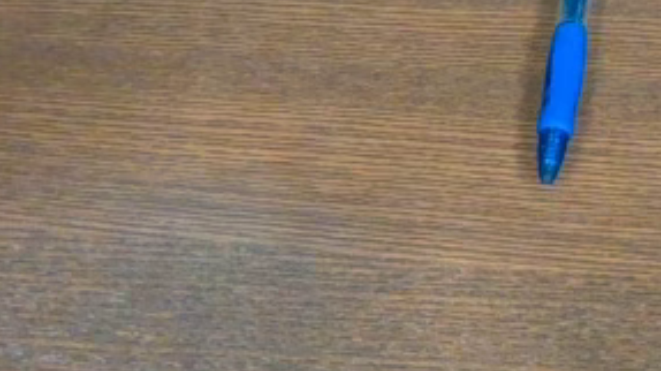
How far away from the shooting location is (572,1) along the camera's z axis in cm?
24.3

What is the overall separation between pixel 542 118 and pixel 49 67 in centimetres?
17.1

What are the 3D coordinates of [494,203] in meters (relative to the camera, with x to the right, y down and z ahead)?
(0.050, 0.006, 0.222)

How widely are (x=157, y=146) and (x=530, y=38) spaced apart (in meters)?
0.13

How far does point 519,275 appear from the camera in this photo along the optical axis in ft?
0.69

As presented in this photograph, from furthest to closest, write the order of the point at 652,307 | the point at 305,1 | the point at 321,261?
the point at 305,1 → the point at 321,261 → the point at 652,307

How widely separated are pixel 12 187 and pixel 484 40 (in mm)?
161

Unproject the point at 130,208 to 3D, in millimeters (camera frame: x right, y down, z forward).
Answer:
(-61, 7, 242)

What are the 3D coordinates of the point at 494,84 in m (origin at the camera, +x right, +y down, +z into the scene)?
(0.054, -0.033, 0.241)

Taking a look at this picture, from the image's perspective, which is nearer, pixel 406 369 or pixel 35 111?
pixel 406 369

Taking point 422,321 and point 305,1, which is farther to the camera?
point 305,1

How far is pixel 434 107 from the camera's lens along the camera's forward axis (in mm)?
241

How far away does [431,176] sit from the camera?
0.753ft

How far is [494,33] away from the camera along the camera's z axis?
251 mm

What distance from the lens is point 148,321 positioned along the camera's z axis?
22.3 cm

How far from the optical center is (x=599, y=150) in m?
0.22

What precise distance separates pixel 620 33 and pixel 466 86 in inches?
2.21

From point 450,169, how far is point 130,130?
4.19 inches

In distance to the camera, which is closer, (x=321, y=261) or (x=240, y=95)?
(x=321, y=261)

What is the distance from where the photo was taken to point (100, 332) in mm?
224

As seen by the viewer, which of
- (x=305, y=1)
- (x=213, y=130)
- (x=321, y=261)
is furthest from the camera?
(x=305, y=1)

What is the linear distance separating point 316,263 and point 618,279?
0.286 feet

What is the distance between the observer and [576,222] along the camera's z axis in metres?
0.21
